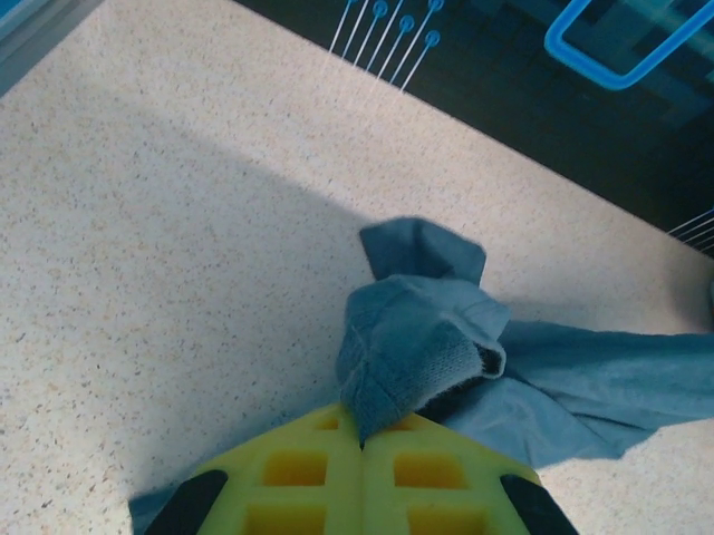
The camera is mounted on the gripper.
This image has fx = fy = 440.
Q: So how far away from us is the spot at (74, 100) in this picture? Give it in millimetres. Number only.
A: 416
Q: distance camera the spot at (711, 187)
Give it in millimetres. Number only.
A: 617
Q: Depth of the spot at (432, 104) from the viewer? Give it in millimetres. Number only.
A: 614
